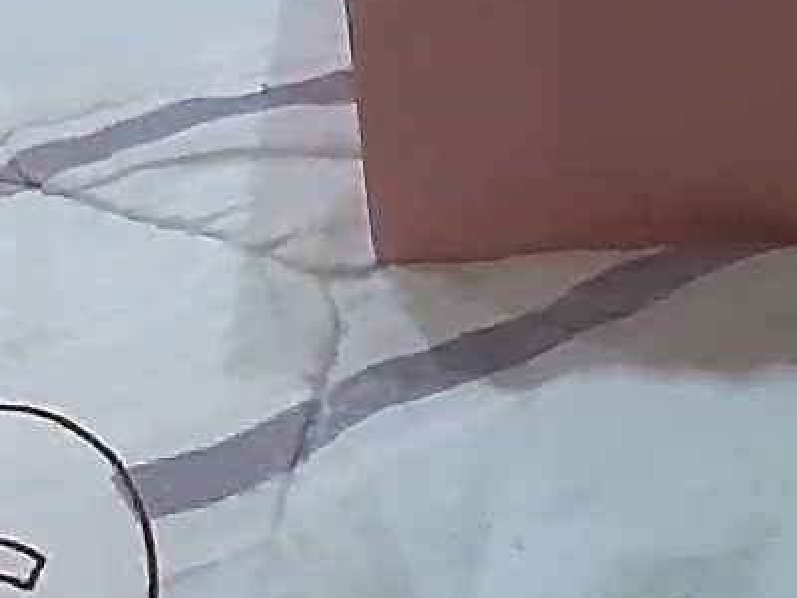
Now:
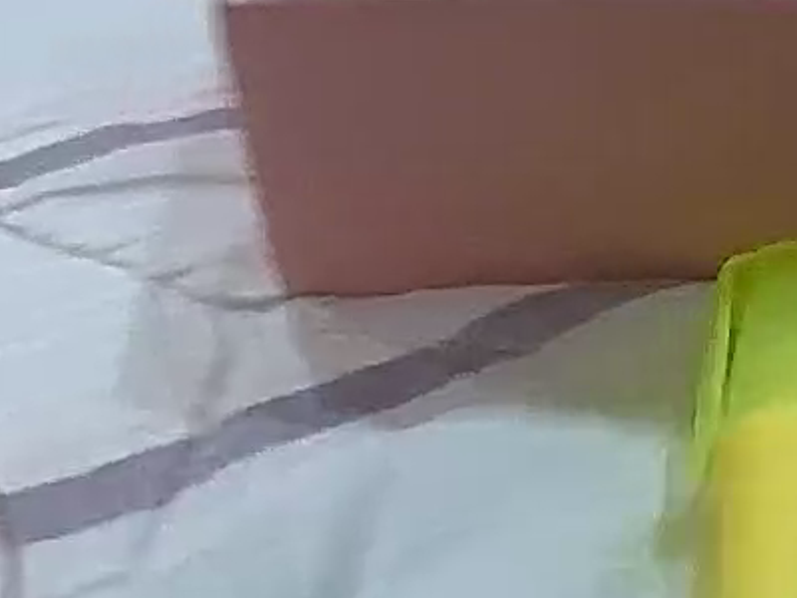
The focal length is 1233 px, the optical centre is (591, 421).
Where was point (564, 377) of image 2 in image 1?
[672, 337]
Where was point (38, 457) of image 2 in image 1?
[161, 429]
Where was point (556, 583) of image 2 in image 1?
[687, 524]
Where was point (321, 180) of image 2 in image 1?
[434, 150]
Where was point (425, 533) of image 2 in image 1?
[557, 483]
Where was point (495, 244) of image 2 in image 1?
[595, 210]
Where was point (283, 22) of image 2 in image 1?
out of view
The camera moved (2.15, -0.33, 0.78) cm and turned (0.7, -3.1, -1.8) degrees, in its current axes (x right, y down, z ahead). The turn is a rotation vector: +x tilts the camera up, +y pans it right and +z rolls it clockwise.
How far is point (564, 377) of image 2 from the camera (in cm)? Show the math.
Same point in image 1: (672, 337)
Lens distortion: small
Corrected for the turn = (672, 337) rotated by (-0.7, 3.1, 1.8) degrees = (742, 355)
Disparity in x = 742 - 564 = 178 px
Pixels from centre = 742 - 591 = 151 px
Depth = (focal length * move right - pixels from centre * move ahead) / disparity = (1233 * 2.15 - 151 * 0.78) / 178 = (2650.95 - 117.78) / 178 = 2533.17 / 178 = 14.2 cm
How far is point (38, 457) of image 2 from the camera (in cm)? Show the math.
Same point in image 1: (161, 429)
Lens distortion: too large to triangulate
Estimated depth ~ 13.5 cm
